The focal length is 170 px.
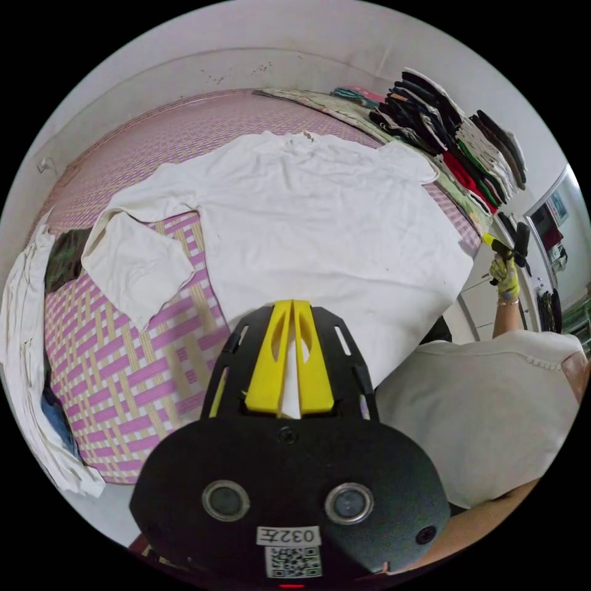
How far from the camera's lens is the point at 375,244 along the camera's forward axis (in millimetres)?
257

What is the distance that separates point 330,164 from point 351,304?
13.80 inches

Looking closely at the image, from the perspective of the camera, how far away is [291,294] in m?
0.201

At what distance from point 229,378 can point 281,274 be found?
0.154m

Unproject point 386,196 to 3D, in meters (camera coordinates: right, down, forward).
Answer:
(0.207, -0.241, 0.325)

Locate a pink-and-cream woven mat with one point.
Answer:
[116, 375]

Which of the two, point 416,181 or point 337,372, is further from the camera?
point 416,181

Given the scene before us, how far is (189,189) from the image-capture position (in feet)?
0.768

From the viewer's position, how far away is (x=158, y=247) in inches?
7.27

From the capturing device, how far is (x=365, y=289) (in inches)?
8.77

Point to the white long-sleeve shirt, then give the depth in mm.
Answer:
[308, 215], 253 mm

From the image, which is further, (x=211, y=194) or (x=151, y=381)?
(x=211, y=194)

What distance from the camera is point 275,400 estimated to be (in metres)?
0.062

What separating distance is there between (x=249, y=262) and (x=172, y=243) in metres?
0.116

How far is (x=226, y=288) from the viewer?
188mm

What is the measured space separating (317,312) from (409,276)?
0.225m

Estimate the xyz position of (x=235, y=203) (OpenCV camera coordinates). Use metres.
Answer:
(-0.096, -0.152, 0.236)

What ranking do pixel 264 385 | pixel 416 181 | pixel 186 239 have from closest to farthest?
pixel 264 385
pixel 186 239
pixel 416 181

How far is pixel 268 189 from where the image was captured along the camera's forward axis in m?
0.265
